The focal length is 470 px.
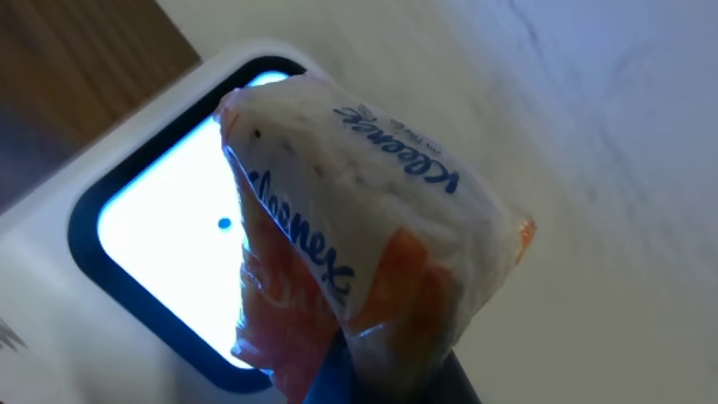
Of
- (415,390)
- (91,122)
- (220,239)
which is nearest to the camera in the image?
(415,390)

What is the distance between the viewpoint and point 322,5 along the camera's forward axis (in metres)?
0.188

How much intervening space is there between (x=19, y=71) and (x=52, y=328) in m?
0.123

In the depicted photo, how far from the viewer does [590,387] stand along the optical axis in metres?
0.242

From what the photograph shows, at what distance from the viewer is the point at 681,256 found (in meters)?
0.178

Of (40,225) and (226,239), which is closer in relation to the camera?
(40,225)

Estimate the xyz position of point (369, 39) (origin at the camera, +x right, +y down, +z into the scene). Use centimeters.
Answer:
(0.5, -6.6, 18.7)

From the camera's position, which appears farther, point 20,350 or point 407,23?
point 407,23

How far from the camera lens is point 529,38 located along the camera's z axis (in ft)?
0.528

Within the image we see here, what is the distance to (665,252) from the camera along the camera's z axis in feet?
0.591

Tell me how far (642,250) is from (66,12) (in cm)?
25.9

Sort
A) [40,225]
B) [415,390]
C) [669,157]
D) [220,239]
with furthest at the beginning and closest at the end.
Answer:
1. [669,157]
2. [220,239]
3. [40,225]
4. [415,390]

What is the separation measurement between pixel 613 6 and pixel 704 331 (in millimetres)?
142

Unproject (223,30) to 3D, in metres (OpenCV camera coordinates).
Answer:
(-0.063, -0.080, 0.218)

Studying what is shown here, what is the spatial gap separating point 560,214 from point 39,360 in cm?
18.1

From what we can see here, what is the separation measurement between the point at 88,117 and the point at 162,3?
7.3 centimetres

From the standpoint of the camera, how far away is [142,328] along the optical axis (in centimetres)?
11.7

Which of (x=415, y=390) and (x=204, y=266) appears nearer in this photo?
(x=415, y=390)

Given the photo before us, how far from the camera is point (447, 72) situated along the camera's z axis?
180 mm

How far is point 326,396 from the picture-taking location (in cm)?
6.9

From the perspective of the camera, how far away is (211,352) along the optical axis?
0.411 feet

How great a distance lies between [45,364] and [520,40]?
0.169 meters

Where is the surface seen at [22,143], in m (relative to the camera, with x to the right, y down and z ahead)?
(-0.122, -0.022, 0.172)
